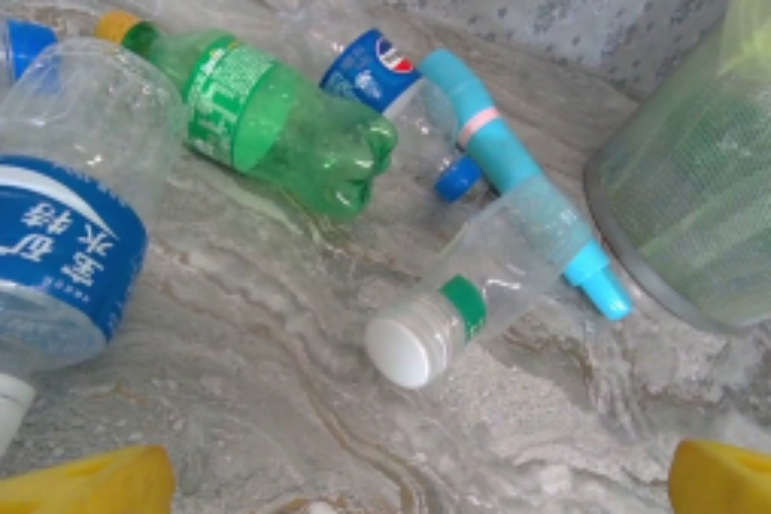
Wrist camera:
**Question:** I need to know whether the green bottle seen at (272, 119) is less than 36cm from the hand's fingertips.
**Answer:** yep

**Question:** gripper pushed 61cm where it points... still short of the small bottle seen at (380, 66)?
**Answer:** nope

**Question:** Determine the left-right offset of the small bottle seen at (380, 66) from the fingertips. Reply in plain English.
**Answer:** Seen from the wrist camera, the small bottle seen at (380, 66) is offset from the fingertips by 2cm to the left.

